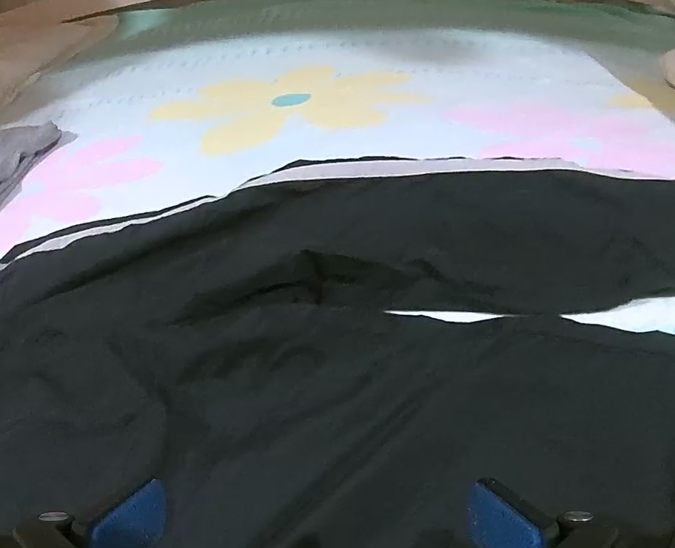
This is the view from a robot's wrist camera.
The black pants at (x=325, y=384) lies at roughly 32 cm from the camera.
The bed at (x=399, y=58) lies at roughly 78 cm from the camera.
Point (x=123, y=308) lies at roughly 35 cm from the camera.
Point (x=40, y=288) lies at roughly 39 cm from the camera.
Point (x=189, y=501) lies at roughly 26 cm from the camera.
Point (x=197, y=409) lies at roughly 31 cm from the camera.
